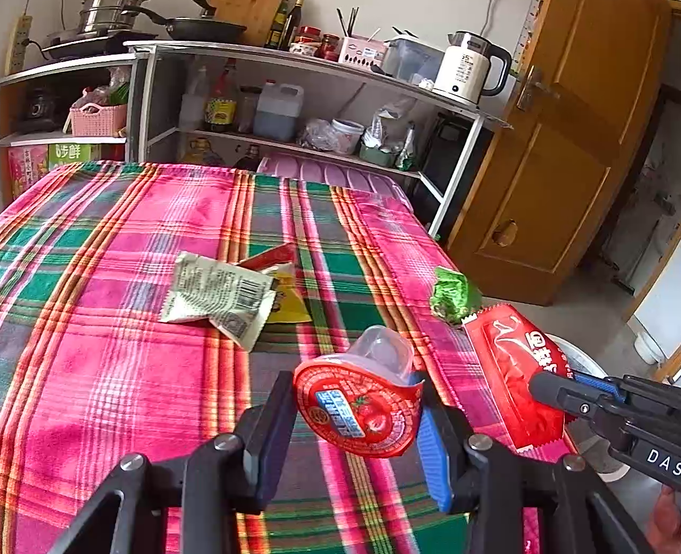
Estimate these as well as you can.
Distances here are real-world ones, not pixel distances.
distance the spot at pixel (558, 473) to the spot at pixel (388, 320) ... 8.7 inches
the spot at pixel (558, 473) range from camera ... 2.3 inches
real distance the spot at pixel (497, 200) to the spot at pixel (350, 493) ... 47.4 inches
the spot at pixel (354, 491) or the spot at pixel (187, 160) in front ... the spot at pixel (354, 491)
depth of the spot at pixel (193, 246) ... 11.4 inches
